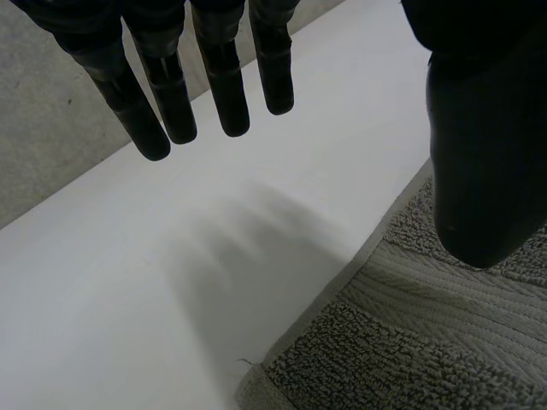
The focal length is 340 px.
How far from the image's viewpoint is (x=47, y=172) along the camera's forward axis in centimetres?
52.7

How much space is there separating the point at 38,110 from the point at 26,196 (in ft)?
0.444

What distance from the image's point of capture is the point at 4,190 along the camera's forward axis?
505mm

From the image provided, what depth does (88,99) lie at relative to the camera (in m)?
0.525

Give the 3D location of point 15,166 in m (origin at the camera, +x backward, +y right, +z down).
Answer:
(-0.502, -0.391, -0.062)

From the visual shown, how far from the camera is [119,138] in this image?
1.858ft

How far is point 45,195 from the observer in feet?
1.751

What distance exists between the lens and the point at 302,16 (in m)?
0.677

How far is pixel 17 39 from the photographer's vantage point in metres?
0.459

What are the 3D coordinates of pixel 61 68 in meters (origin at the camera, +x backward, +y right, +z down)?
(-0.494, -0.316, -0.207)

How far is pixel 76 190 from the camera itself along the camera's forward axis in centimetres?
49.7

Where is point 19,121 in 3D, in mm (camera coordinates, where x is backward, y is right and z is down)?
(-488, -374, -127)

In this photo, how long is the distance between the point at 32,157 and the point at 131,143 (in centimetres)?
14.4

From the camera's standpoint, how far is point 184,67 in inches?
23.14
